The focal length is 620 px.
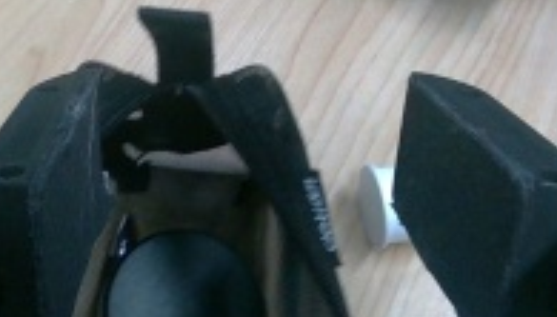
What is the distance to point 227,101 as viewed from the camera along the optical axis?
0.543 feet

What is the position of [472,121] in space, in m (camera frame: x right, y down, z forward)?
(0.027, -0.005, 0.091)

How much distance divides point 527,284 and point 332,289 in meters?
0.054

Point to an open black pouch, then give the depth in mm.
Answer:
(204,229), 210 mm

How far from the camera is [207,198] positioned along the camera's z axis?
219mm

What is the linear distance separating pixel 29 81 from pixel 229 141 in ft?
0.435

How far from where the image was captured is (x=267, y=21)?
26.4 cm

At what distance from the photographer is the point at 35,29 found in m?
0.258

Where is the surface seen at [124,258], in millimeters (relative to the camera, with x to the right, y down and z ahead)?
(-50, 32, 200)

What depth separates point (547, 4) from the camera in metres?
0.274

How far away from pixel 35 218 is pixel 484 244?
57 mm

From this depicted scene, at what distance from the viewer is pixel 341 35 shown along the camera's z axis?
26.1 cm

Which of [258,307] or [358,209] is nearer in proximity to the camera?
[258,307]

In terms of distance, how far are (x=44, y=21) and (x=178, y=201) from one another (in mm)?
110

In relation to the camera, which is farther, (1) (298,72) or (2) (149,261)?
(1) (298,72)

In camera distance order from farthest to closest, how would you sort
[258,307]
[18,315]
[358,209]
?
1. [358,209]
2. [258,307]
3. [18,315]

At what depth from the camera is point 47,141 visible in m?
0.079

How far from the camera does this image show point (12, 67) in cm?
24.7
